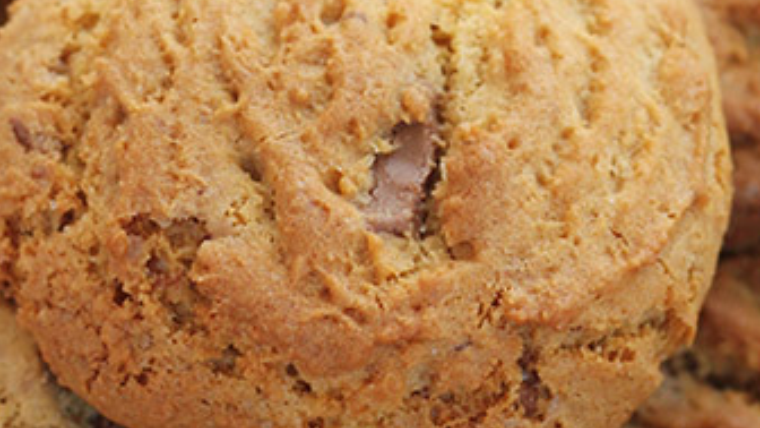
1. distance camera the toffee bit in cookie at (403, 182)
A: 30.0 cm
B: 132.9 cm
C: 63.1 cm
A: 30.0 cm
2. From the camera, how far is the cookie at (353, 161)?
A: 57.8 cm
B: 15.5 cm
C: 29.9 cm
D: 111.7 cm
C: 29.9 cm
